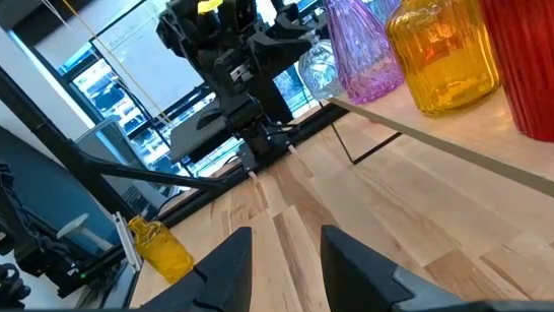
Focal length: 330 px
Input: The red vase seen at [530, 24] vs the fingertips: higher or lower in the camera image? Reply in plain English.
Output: In the camera image, the red vase seen at [530, 24] appears higher than the fingertips.
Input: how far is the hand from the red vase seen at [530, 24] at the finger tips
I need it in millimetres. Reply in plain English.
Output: Distance from the claw tips to the red vase seen at [530, 24] is estimated at 148 millimetres.
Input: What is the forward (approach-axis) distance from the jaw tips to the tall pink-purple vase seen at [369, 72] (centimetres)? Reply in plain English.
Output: The approach-axis offset between the TCP and the tall pink-purple vase seen at [369, 72] is 25.5 centimetres.
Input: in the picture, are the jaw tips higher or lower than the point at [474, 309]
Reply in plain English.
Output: The jaw tips are higher in the picture.
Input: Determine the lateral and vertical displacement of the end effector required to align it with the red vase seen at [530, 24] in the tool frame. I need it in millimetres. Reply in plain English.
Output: The in-plane displacement from the gripper axis to the red vase seen at [530, 24] amounts to 111 millimetres to the right and 71 millimetres up.
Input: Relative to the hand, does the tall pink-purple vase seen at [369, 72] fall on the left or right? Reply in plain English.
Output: For alignment with the tall pink-purple vase seen at [369, 72], the direction of travel is right.
